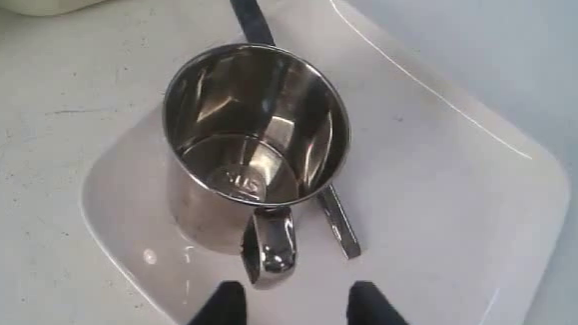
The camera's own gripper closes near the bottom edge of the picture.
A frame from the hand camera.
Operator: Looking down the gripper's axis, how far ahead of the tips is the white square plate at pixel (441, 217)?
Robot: Roughly 179 millimeters ahead of the tips.
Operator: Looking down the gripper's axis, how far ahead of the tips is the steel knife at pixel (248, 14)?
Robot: Roughly 246 millimeters ahead of the tips.
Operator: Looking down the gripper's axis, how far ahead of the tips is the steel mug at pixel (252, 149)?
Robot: Roughly 174 millimeters ahead of the tips.
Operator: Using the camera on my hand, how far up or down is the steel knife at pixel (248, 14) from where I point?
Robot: 63 millimeters up in the tool frame.
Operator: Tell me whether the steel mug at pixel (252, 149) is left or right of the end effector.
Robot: I'd say left.
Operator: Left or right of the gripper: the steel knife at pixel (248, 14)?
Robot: Left, I think.
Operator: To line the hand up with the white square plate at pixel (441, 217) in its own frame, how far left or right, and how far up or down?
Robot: Move the gripper 92 millimeters right and 54 millimeters down.
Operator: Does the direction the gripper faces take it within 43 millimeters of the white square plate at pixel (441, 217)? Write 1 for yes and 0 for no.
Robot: 0
